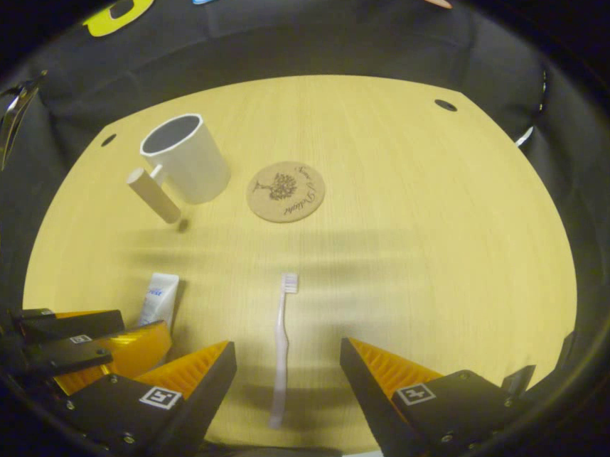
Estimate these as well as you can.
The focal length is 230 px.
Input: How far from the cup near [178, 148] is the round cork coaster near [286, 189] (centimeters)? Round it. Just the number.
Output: 13
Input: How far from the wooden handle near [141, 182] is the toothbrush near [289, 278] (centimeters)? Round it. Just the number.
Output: 17
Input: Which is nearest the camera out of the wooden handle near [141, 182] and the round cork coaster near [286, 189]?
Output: wooden handle
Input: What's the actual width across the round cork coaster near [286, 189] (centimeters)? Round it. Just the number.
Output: 9
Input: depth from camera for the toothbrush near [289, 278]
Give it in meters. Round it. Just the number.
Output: 0.21
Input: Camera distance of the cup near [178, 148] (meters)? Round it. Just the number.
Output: 0.19
